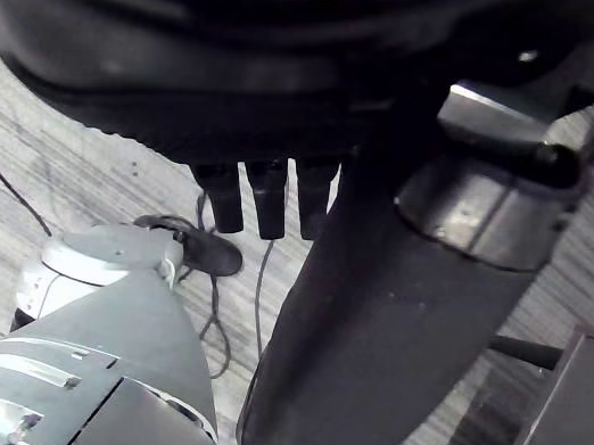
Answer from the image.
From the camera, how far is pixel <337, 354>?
0.063 meters

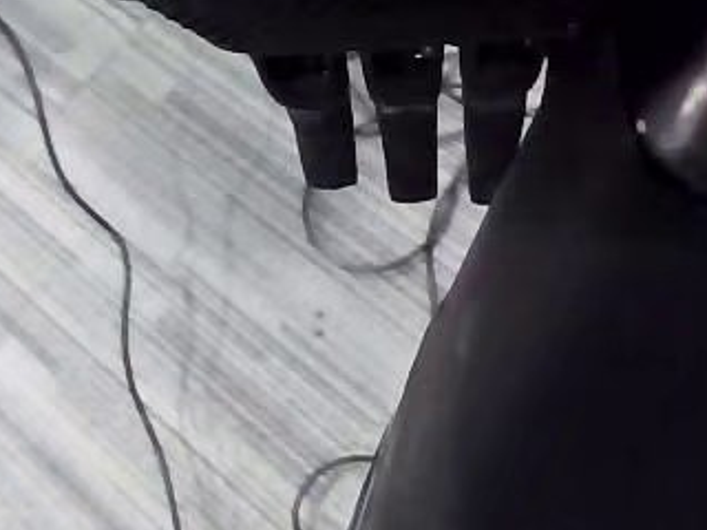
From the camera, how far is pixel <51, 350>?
0.741 meters

